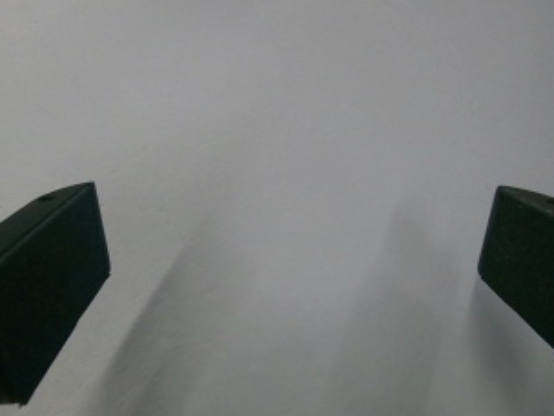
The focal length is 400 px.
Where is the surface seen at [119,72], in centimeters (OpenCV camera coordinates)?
(-6.8, -5.8, 16.8)

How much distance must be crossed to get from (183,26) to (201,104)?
5.3cm

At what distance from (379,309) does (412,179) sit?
0.154 feet

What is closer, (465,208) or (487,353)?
(487,353)

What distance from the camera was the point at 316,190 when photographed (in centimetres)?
13.3

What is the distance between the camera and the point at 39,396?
10.3cm

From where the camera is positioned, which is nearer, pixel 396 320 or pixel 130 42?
pixel 396 320

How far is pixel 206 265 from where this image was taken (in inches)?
4.74

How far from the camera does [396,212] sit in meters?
0.127

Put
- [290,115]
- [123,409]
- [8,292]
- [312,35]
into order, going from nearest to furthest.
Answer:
[8,292]
[123,409]
[290,115]
[312,35]

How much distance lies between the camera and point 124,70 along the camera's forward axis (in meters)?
0.168

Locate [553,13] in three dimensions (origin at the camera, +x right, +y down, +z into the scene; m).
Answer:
(0.121, -0.085, 0.176)

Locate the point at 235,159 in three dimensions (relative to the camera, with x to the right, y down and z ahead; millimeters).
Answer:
(-15, -17, 141)

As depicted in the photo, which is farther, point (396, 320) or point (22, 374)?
point (396, 320)

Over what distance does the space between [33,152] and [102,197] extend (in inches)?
1.51

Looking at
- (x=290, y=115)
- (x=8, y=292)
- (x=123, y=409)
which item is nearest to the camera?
(x=8, y=292)

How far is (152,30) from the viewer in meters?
0.182

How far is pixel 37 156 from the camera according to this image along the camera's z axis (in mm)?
145

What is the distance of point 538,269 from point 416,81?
103 mm

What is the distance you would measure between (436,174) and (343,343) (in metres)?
0.066

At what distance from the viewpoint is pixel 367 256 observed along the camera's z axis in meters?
0.120

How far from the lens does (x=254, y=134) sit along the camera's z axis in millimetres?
147

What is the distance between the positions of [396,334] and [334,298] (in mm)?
19
